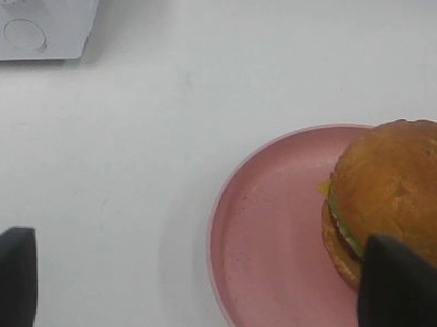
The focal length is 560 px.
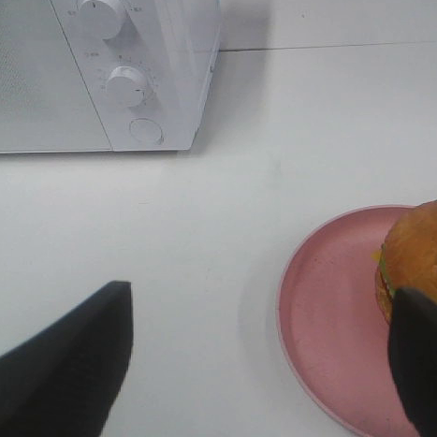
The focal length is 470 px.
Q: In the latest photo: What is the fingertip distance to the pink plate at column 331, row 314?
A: 28.2 centimeters
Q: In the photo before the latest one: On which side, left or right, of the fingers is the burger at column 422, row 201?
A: Right
